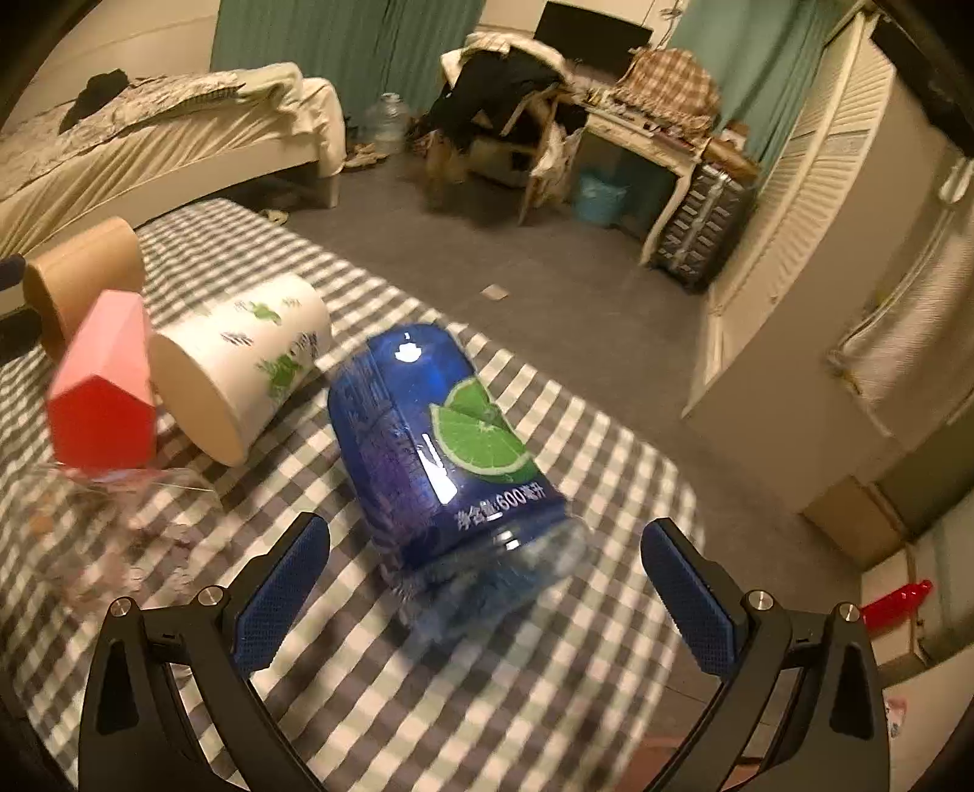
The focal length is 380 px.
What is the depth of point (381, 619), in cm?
13.0
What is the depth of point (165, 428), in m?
0.145
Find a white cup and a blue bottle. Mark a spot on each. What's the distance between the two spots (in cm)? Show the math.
White cup: pixel (224, 370), depth ≈ 11.3 cm
Blue bottle: pixel (472, 529), depth ≈ 9.8 cm
Offset across the image ≈ 10.4 cm
Depth offset = 11.3 − 9.8 = 1.5 cm
Distance = √(offset across the image² + depth offset²) = √(10.4² + 1.5²) = 10.5 cm
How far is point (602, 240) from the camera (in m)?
1.926
